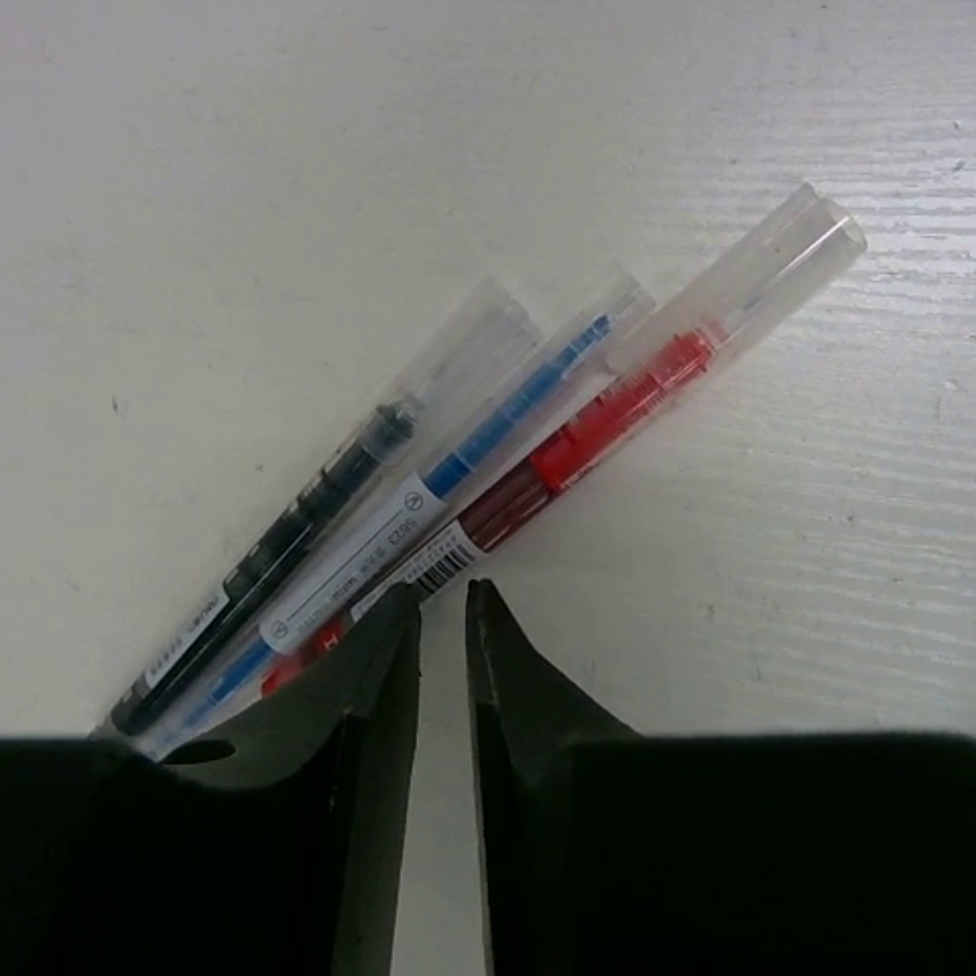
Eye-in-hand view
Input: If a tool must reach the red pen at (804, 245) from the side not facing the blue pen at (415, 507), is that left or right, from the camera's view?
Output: right
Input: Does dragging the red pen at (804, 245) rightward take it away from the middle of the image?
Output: yes
